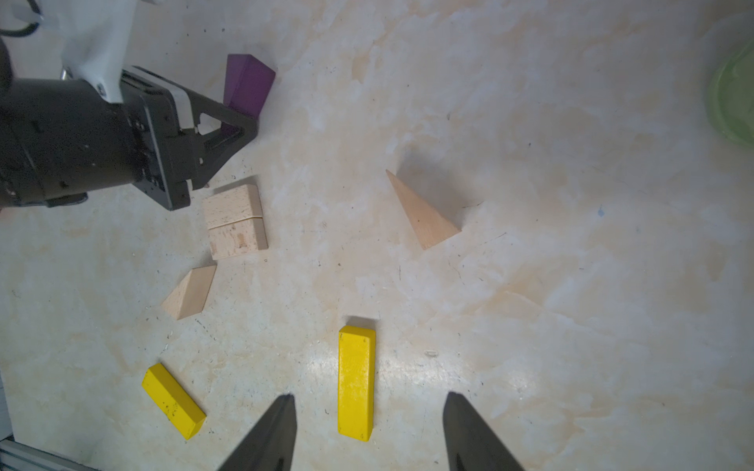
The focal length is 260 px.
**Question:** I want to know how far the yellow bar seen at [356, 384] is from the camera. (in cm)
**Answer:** 22.5 cm.

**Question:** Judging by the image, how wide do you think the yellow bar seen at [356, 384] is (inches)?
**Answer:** 1.3 in.

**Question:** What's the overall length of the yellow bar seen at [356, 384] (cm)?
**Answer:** 9.2 cm.

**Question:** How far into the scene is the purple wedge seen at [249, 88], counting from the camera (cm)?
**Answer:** 22.7 cm.

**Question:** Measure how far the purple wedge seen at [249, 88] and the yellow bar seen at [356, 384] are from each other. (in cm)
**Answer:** 25.3 cm.

